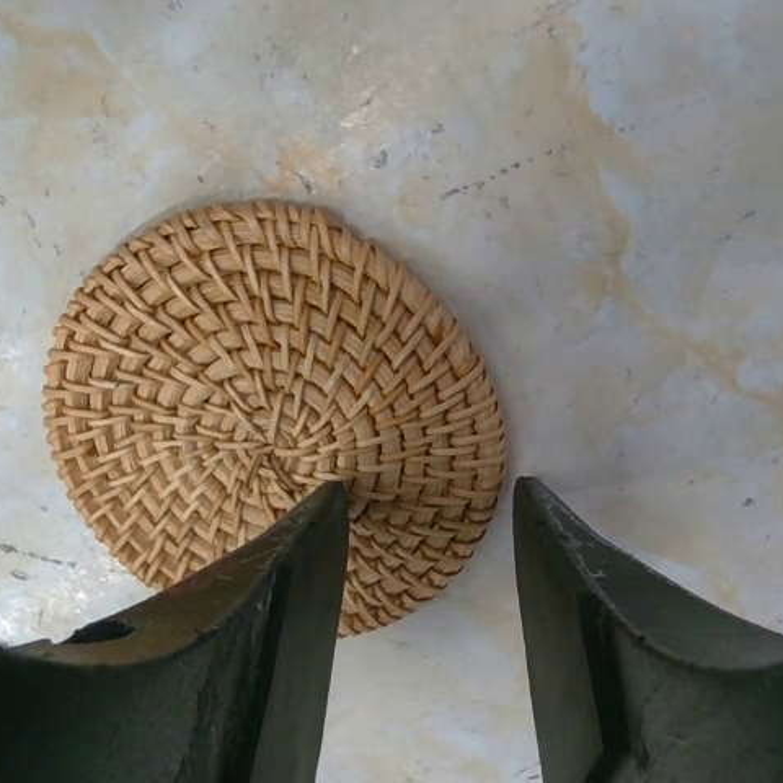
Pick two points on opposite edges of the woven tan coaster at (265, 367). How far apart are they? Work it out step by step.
Real size ≈ 9.6 cm
Opposite edges: (49, 353), (502, 464)
Size in pixels = √((502 - 49)² + (464 - 353)²) = 466 px
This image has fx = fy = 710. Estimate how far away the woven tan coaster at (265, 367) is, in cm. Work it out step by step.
Depth = focal length × real size / size in pixels = 710 × 9.6 / 466 = 14.6 cm
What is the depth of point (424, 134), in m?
0.129
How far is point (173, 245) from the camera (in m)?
0.135
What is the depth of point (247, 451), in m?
0.148
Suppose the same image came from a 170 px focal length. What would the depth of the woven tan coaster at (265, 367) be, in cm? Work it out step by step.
Depth = focal length × real size / size in pixels = 170 × 9.6 / 466 = 3.5 cm
